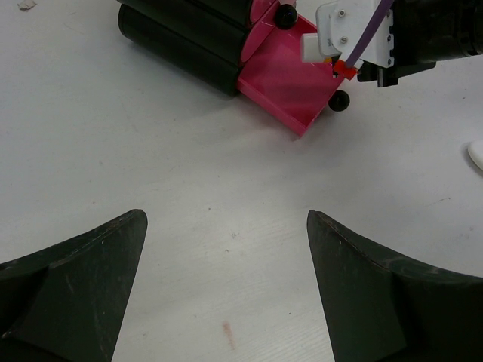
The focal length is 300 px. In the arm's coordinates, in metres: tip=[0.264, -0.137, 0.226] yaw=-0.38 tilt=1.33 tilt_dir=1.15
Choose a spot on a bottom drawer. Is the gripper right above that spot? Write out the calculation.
Bottom drawer: pixel (287, 75)
Where the gripper would land: (205, 276)
Gap right in the picture ≈ 0.110 m
Gap up in the picture ≈ 0.298 m
Picture right, in the arm's axes = (cos(yaw), sin(yaw)) = (cos(-0.38), sin(-0.38)) = (0.929, -0.371)
Picture up, in the arm's axes = (-sin(yaw), cos(yaw)) = (0.371, 0.929)
Move = gap right × picture right + gap up × picture up = 0.110 × (0.929, -0.371) + 0.298 × (0.371, 0.929) = (0.213, 0.236) m
New position = tip + move = (0.264, -0.137) + (0.213, 0.236) = (0.477, 0.099) m
Length of the move = √(0.213² + 0.236²) = 0.318 m
Lined up (within 0.02 m)? 0.318 ≥ 0.02, so no
